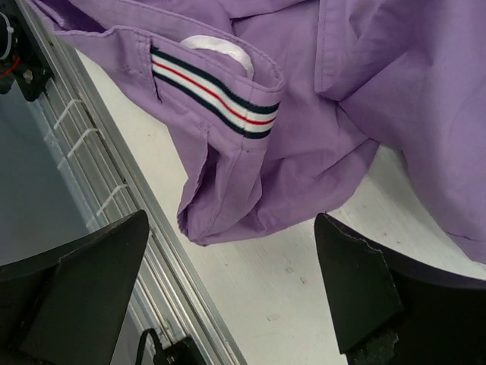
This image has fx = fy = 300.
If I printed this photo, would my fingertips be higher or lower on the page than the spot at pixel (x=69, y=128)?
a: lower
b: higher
a

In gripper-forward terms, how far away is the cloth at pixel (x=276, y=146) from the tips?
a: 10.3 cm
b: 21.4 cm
a

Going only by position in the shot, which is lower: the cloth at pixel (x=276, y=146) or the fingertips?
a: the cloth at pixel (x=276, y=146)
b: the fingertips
b

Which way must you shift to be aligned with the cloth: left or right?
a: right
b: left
a

